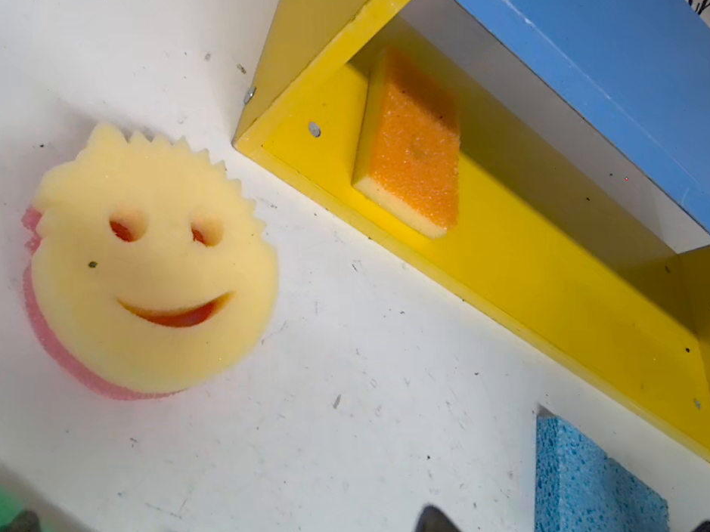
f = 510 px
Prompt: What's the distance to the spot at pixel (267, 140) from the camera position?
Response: Around 11.2 inches.

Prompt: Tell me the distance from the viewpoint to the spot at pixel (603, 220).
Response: The camera is 21.5 inches from the spot at pixel (603, 220).

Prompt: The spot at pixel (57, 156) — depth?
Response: I'd estimate 8.2 inches.

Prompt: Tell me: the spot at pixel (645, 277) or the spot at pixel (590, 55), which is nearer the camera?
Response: It's the spot at pixel (590, 55).

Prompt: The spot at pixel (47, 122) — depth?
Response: The depth is 8.2 inches.

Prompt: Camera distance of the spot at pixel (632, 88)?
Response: That's 10.5 inches.

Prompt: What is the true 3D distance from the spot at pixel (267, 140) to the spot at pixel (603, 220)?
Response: Best guess: 14.8 inches.

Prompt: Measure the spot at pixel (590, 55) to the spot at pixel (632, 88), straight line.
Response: Estimated: 1.3 inches.

